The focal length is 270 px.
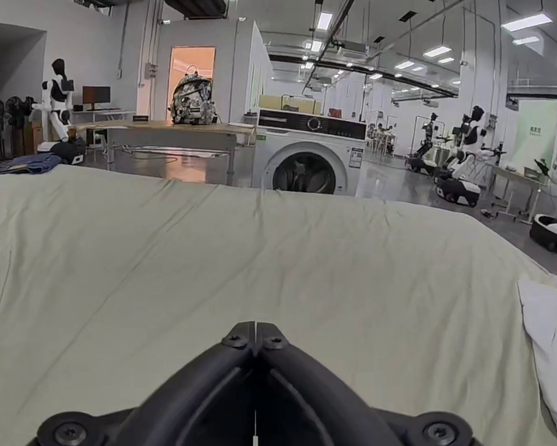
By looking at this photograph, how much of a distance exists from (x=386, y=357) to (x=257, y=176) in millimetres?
1245

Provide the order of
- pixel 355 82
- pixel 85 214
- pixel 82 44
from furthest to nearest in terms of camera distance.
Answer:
pixel 355 82
pixel 82 44
pixel 85 214

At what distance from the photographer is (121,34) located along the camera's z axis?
4377 mm

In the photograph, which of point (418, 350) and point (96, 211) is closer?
point (418, 350)

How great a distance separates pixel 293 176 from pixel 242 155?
342 mm

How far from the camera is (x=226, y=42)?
5.24m

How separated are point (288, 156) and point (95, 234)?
1.10m

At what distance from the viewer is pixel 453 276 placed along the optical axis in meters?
0.48

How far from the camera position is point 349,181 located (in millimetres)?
1437

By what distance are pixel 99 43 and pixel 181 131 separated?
5.67m

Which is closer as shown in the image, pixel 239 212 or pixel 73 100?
pixel 239 212

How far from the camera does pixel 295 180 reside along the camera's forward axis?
1606mm

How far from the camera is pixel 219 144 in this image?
1299 mm

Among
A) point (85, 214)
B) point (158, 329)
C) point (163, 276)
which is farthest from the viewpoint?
point (85, 214)

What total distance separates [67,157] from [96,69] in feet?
9.91

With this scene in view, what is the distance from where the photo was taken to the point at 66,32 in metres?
3.08

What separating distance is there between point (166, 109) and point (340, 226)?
6.57m

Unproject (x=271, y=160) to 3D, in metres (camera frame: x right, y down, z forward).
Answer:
(-0.033, -0.332, 1.402)

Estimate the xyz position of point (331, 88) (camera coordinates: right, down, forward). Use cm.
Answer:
(160.0, -383.2, 694.7)

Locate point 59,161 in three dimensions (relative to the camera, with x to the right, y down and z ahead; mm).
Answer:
(-961, -263, 891)

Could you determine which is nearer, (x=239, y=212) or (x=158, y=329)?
(x=158, y=329)

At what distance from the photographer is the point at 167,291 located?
35.6 centimetres

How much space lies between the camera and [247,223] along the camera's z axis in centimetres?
61.1
